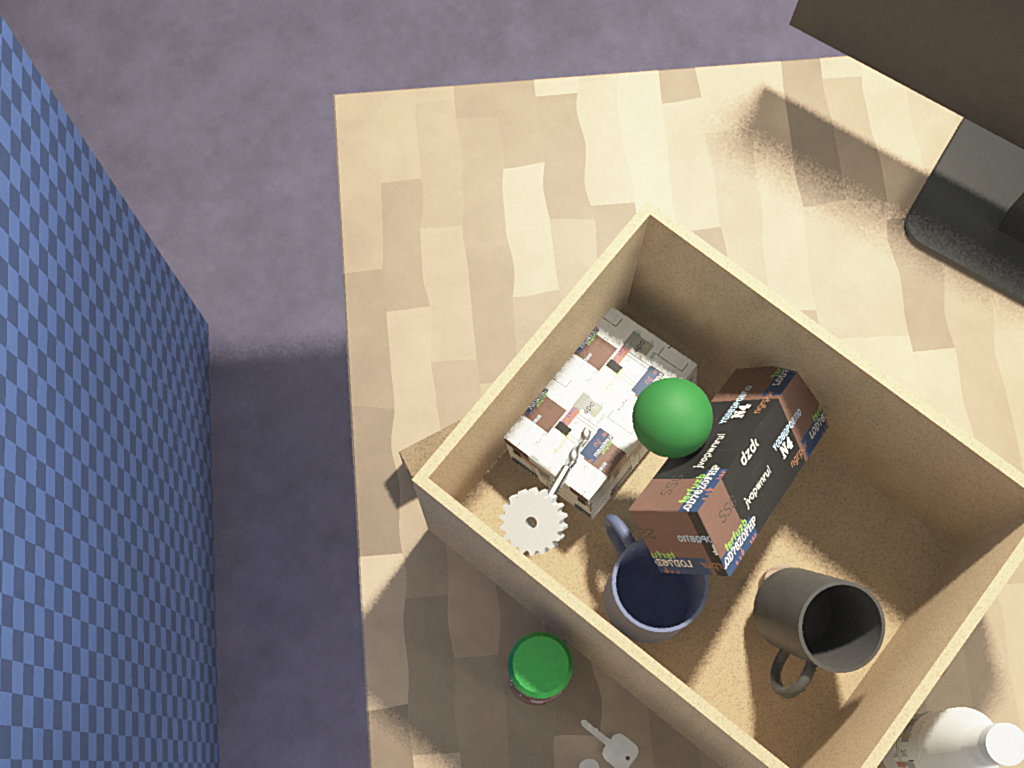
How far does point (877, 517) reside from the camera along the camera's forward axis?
1245 millimetres

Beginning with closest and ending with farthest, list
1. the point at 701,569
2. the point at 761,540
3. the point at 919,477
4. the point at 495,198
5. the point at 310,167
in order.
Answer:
1. the point at 701,569
2. the point at 919,477
3. the point at 761,540
4. the point at 495,198
5. the point at 310,167

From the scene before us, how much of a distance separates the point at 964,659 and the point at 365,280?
26.04 inches

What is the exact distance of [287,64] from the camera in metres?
2.158

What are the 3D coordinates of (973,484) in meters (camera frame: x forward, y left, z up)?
(1.092, -0.376, -0.082)

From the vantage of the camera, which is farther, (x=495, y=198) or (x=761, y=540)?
(x=495, y=198)

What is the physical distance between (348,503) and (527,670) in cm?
92.0

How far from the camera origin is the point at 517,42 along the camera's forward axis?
7.120 ft

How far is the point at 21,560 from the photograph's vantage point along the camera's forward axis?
113.8 cm

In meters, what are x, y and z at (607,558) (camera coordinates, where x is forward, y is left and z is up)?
(1.234, -0.088, -0.161)

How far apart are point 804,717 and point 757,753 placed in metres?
0.235

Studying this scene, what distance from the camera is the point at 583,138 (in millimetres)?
1354

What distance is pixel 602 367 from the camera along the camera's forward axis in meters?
1.214

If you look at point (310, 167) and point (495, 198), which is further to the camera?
point (310, 167)

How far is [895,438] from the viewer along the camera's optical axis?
112.5 centimetres

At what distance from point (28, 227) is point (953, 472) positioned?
843mm

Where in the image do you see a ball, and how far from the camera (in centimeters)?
(672,417), 107.7 centimeters

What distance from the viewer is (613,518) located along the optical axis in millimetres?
1161
